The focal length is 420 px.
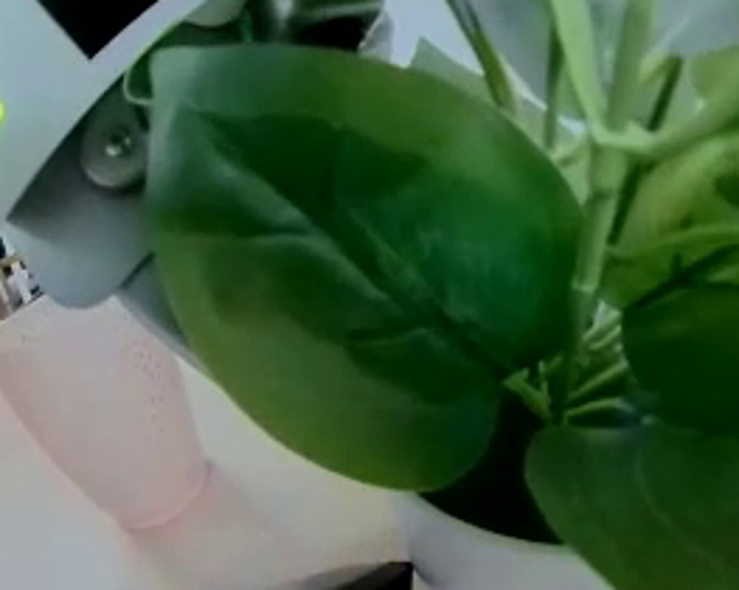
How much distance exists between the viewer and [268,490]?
0.194 meters

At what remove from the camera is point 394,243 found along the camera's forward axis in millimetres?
72

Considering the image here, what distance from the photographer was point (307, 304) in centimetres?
7.4

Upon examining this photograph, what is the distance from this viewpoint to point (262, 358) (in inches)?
2.92

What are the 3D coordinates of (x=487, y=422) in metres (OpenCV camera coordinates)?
(0.021, 0.023, 0.074)

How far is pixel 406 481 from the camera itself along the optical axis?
7.3 cm

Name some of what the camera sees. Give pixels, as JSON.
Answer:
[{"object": "small white pot", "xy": [504, 585]}, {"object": "pale pink cup", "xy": [110, 420]}]

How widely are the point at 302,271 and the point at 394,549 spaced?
0.405 ft

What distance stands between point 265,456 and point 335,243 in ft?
0.574

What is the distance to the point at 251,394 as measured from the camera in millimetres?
74

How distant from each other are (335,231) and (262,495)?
0.527 ft

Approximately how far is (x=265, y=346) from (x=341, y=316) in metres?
0.014

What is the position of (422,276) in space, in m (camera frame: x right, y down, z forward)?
(0.009, -0.003, 0.072)

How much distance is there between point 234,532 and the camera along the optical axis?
0.175 meters

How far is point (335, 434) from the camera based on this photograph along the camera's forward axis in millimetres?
74
